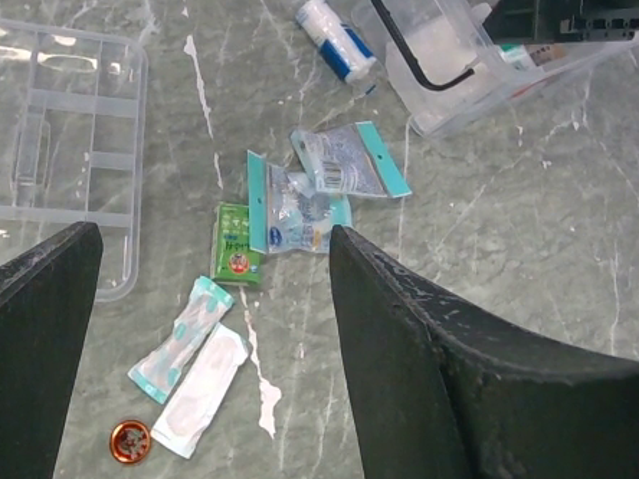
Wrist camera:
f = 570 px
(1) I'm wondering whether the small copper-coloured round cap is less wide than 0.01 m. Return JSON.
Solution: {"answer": false}
